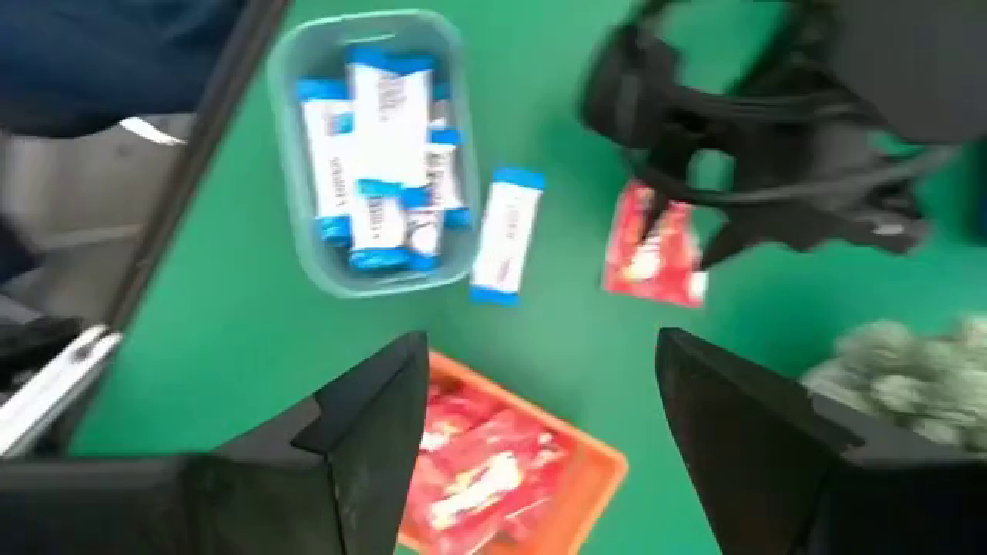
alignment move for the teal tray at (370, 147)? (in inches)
Getting the TCP in line with the teal tray at (370, 147) takes 3.3 inches to the left and 0.9 inches up.

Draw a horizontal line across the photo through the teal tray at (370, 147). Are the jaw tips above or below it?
The jaw tips appear below the teal tray at (370, 147) in the photo.

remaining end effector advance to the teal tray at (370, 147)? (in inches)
Projected onto the approach axis, the distance from the fingertips to the teal tray at (370, 147) comes to 8.6 inches.

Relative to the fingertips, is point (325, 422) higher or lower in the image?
Point (325, 422) is lower in the image.

